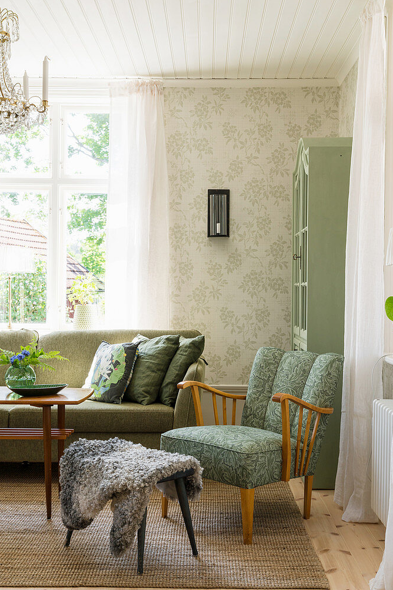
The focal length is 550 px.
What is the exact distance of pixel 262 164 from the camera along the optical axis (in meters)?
4.29

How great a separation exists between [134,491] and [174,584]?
0.40 m

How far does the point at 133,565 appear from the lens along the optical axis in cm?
227

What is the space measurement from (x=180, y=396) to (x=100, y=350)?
0.71 m

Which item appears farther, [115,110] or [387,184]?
[115,110]

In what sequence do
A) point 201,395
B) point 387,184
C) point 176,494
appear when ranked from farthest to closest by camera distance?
1. point 201,395
2. point 387,184
3. point 176,494

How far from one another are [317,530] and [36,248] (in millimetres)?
3017

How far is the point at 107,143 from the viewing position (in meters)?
4.47

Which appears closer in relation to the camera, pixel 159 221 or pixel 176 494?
pixel 176 494

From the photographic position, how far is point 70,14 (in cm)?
332

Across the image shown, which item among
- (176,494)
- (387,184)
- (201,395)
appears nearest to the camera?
(176,494)

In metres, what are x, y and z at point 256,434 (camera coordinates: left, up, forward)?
(-0.30, -0.70, 2.75)

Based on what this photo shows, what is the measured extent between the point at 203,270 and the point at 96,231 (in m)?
0.95

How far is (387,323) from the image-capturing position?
2.90 metres

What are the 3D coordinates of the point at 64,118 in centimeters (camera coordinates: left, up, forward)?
(107, 143, 447)

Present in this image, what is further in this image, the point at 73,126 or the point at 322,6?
the point at 73,126

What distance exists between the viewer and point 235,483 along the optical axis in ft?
8.27

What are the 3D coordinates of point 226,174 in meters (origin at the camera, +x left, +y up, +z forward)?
(-0.24, 0.94, 4.31)

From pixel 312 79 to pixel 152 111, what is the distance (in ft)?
4.13

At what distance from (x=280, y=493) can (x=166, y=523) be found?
31.5 inches

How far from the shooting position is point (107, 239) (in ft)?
13.9

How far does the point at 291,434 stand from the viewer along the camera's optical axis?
2.90 metres

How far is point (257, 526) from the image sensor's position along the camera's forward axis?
2.71 metres
